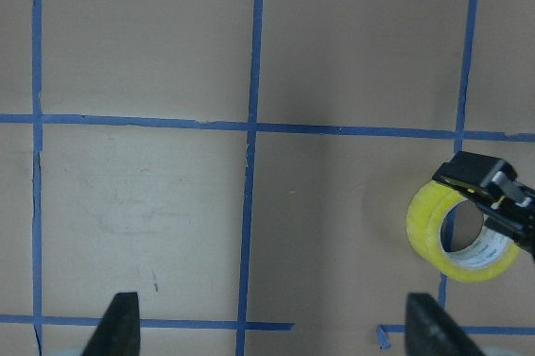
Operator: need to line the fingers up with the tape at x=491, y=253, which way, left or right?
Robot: Right
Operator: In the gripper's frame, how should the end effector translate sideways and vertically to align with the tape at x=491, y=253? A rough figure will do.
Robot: Right 27 centimeters, then down 10 centimeters
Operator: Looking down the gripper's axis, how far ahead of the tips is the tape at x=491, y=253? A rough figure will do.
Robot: 32 centimeters
